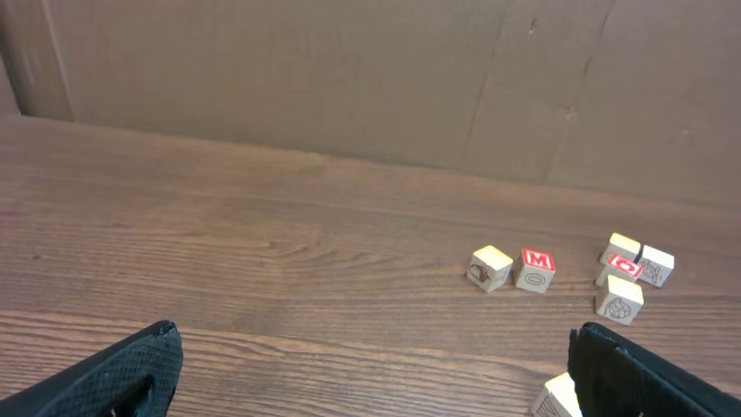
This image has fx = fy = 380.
Q: For my lab report, what is the width of the pale wooden block at <490, 266>, in centimeters? Roughly is fine.
A: 4
Q: What is the distance between the camera and the pale wooden block at <490, 266>, in centimeters? Roughly is fine.
A: 36
